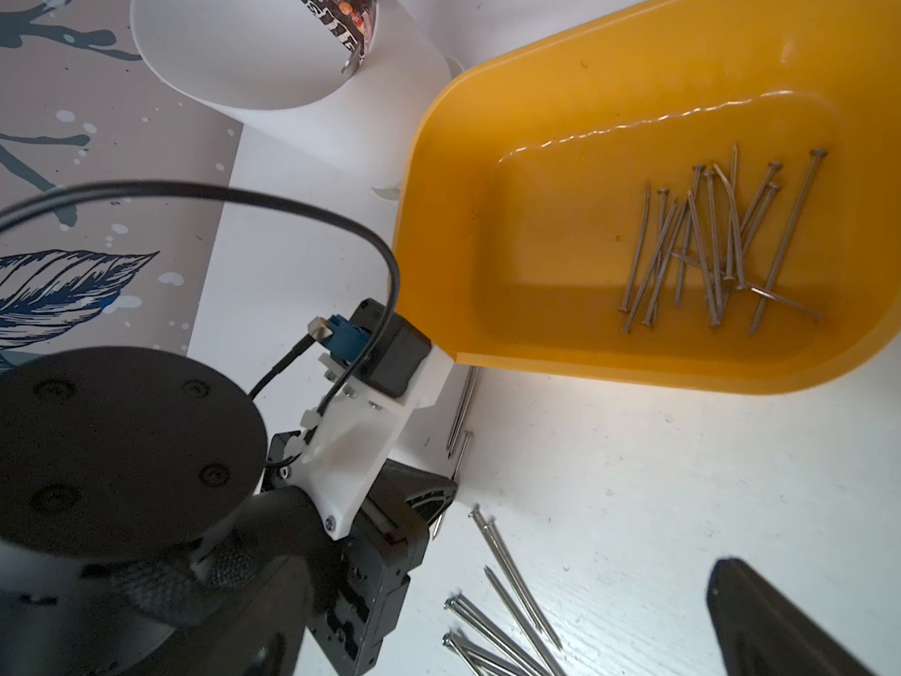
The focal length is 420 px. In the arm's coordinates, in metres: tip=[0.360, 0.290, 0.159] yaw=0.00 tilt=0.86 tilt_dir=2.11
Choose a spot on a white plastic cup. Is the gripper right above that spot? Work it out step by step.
White plastic cup: pixel (230, 38)
Going straight down, the gripper lands at: (654, 507)
Error right in the picture ≈ -0.213 m
Error up in the picture ≈ 0.266 m
Picture right, in the arm's axes = (cos(yaw), sin(yaw)) = (cos(0.00), sin(0.00)) = (1.000, 0.000)
Picture up, in the arm's axes = (-sin(yaw), cos(yaw)) = (0.000, 1.000)
Move = error right × picture right + error up × picture up = -0.213 × (1.000, 0.000) + 0.266 × (0.000, 1.000) = (-0.213, 0.266) m
Goal = tip + move = (0.360, 0.290) + (-0.213, 0.266) = (0.147, 0.556) m
Distance to move = √((-0.213)² + 0.266²) = 0.341 m
Lined up (within 0.02 m)? 0.341 ≥ 0.02, so no
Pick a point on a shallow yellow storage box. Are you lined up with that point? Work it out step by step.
Shallow yellow storage box: pixel (785, 63)
Going straight down, the gripper lands at: (654, 507)
Error right in the picture ≈ 0.083 m
Error up in the picture ≈ 0.200 m
Picture right, in the arm's axes = (cos(yaw), sin(yaw)) = (cos(0.00), sin(0.00)) = (1.000, 0.000)
Picture up, in the arm's axes = (-sin(yaw), cos(yaw)) = (0.000, 1.000)
Move = error right × picture right + error up × picture up = 0.083 × (1.000, 0.000) + 0.200 × (0.000, 1.000) = (0.083, 0.200) m
Goal = tip + move = (0.360, 0.290) + (0.083, 0.200) = (0.443, 0.490) m
Distance to move = √(0.083² + 0.200²) = 0.217 m
Lined up (within 0.02 m)? 0.217 ≥ 0.02, so no
